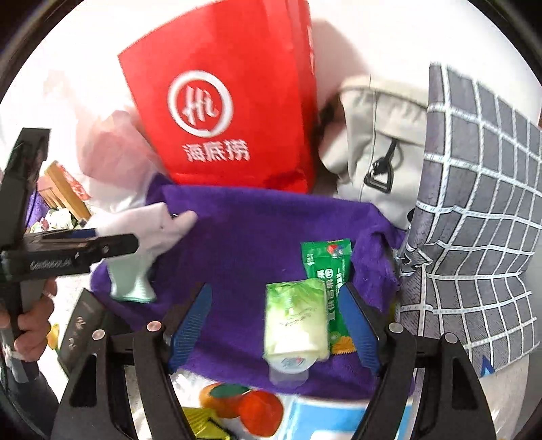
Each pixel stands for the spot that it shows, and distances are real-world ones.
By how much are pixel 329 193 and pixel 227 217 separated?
0.489ft

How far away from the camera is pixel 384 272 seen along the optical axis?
172 millimetres

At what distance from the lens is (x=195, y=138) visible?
234mm

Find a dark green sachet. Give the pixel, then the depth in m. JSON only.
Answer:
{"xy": [327, 270], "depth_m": 0.214}

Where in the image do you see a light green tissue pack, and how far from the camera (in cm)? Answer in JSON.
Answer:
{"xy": [296, 321], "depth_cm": 16.2}

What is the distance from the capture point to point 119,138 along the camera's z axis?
0.245 metres

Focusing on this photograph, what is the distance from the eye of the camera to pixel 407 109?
14.9 centimetres

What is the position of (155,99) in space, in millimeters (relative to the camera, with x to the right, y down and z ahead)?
(-150, -164, 194)

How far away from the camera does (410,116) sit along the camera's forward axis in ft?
0.493

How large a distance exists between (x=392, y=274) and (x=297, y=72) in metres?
0.207

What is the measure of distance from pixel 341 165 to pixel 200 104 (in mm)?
182

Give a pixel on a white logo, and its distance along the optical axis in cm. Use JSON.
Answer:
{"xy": [227, 112], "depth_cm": 19.7}

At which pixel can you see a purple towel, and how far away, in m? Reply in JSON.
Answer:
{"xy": [257, 237], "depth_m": 0.261}

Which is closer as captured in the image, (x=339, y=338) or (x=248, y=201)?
(x=339, y=338)

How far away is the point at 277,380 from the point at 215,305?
0.352 ft

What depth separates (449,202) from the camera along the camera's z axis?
0.428 ft

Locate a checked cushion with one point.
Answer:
[474, 220]

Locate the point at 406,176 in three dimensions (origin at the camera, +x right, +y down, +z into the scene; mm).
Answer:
(142, -58, 188)

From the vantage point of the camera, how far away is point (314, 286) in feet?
0.589

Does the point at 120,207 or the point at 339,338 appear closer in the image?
the point at 339,338

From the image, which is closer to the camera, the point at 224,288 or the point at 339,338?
the point at 339,338

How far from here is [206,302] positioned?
0.328ft

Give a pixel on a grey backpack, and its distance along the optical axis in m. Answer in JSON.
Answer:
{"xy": [376, 149], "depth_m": 0.198}
